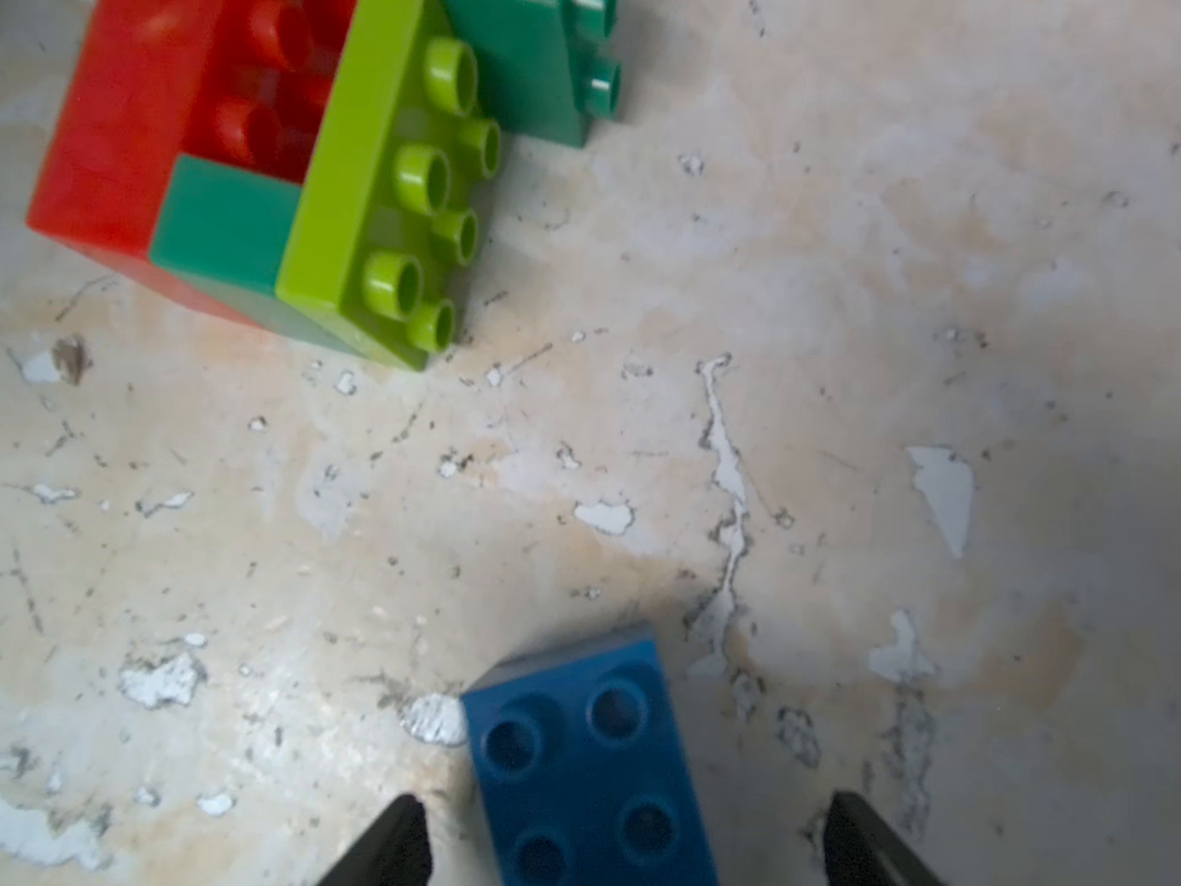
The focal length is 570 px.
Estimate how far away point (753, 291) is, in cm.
11.0
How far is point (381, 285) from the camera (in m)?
0.083
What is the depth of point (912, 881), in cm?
6.9
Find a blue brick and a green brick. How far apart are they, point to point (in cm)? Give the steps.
Blue brick: at (575, 737), depth ≈ 8.6 cm
Green brick: at (387, 225), depth ≈ 8.6 cm
Difference across the image ≈ 7.7 cm
Depth difference = 8.6 - 8.6 = 0.0 cm
Distance = sqrt(difference across the image^2 + depth difference^2) = sqrt(7.7^2 + 0.0^2) = 7.7 cm
